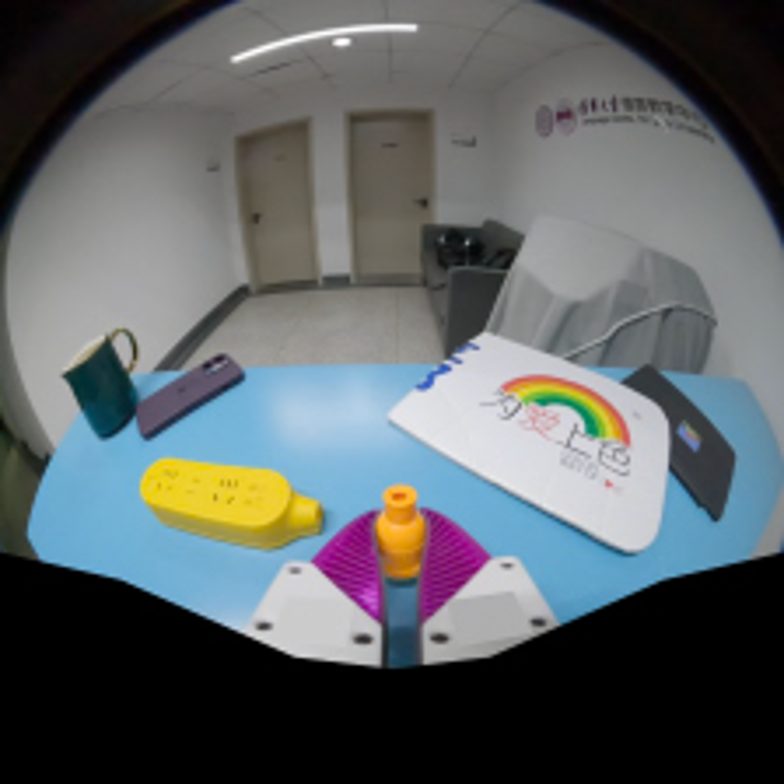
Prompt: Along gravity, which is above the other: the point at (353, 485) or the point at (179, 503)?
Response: Of the point at (353, 485) and the point at (179, 503), the point at (179, 503) is higher.

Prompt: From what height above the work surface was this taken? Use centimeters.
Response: The lens's height over the work surface is 20.8 centimeters.

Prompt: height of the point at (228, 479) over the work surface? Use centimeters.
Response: Relative to the work surface, the height of the point at (228, 479) is 3.2 centimeters.

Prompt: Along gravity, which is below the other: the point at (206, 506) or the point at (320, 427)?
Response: The one that's lower is the point at (320, 427).

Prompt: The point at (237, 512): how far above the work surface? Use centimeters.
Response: Relative to the work surface, the height of the point at (237, 512) is 3.3 centimeters.

